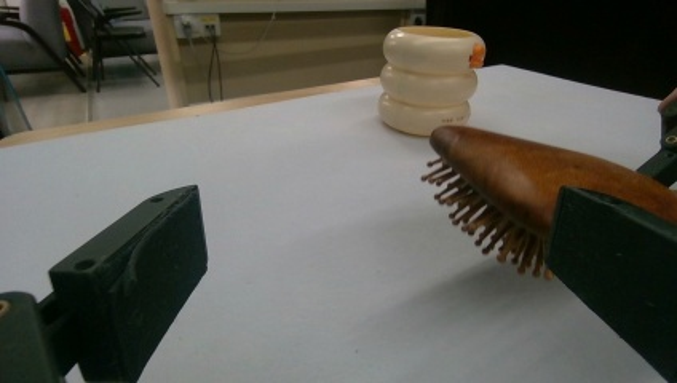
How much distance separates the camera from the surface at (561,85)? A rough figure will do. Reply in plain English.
Measured from the camera, the surface at (561,85) is 22 in away.
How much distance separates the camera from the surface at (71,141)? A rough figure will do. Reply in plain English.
Measured from the camera, the surface at (71,141) is 13 in away.
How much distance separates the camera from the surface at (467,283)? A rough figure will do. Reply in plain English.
Measured from the camera, the surface at (467,283) is 8 in away.
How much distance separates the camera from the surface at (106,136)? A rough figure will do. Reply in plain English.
Measured from the camera, the surface at (106,136) is 14 in away.
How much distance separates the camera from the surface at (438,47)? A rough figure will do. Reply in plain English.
Measured from the camera, the surface at (438,47) is 13 in away.
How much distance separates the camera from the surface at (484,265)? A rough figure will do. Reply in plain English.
Measured from the camera, the surface at (484,265) is 8 in away.
